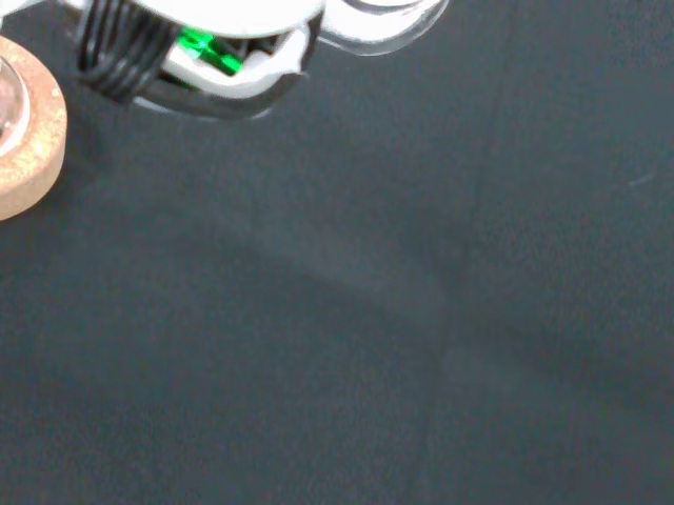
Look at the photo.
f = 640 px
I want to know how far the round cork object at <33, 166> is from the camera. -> 0.264 metres
